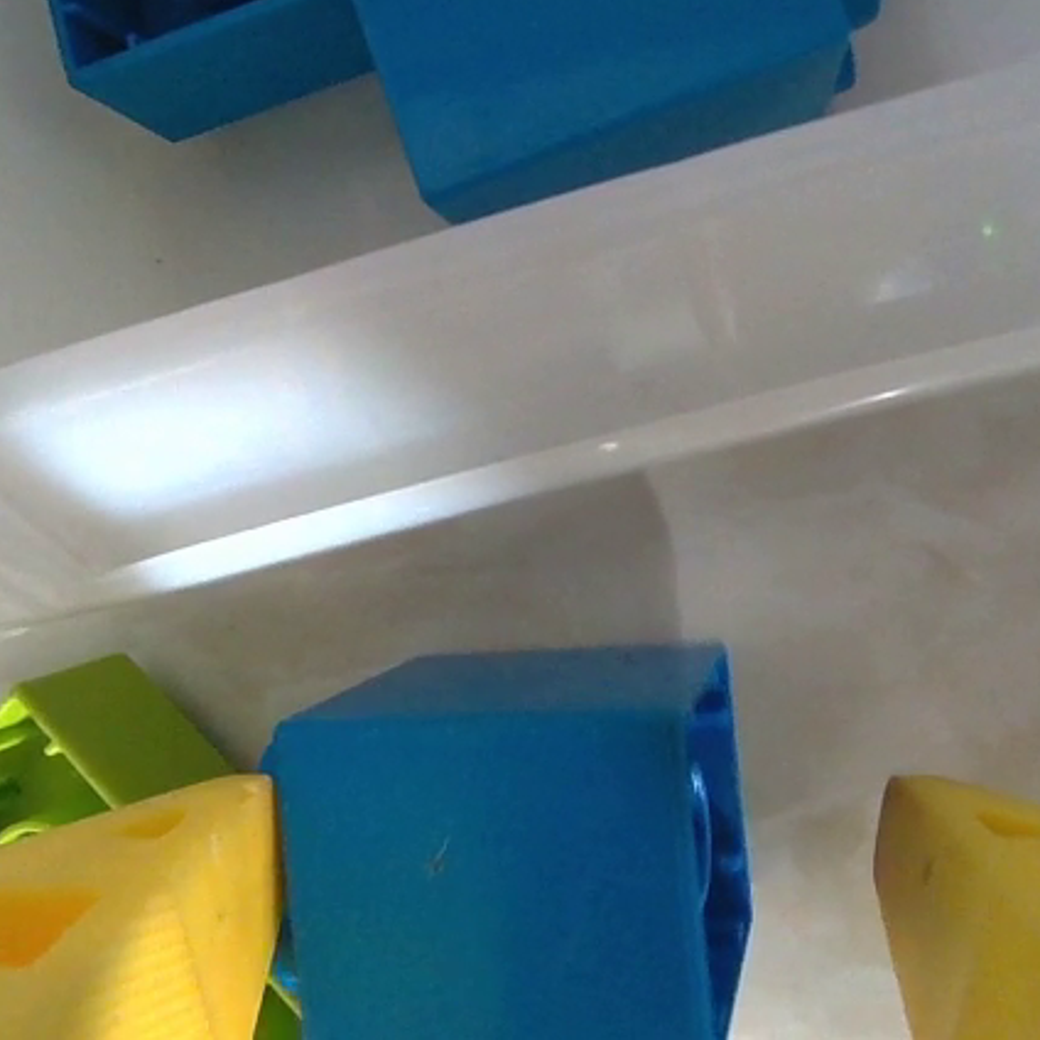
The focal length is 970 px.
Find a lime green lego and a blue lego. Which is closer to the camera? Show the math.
Lime green lego: at (89, 739), depth ~ 10.6 cm
Blue lego: at (513, 825), depth ~ 7.7 cm
Depths: 7.7 < 10.6
Closer: blue lego
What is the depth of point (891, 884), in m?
0.091
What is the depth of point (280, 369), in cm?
7.6
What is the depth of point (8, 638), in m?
0.129
